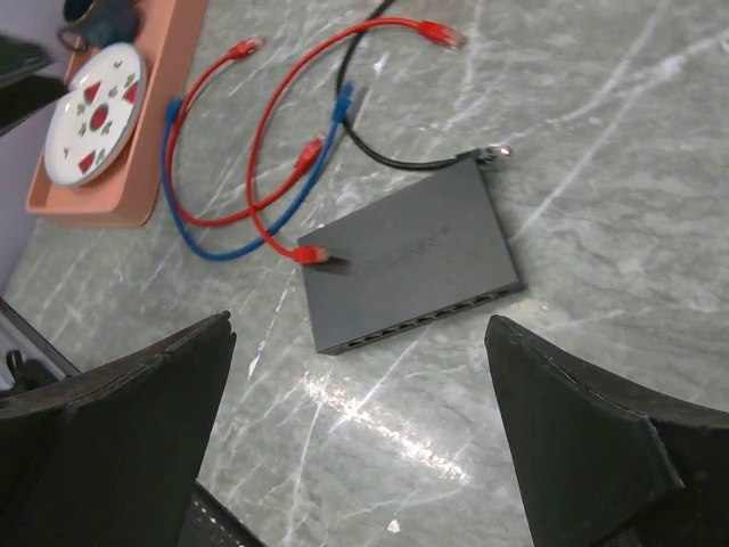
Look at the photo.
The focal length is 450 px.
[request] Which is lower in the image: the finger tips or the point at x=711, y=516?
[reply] the point at x=711, y=516
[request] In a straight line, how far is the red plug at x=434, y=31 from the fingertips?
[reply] around 33.3 centimetres
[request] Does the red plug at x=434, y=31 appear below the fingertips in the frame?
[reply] no
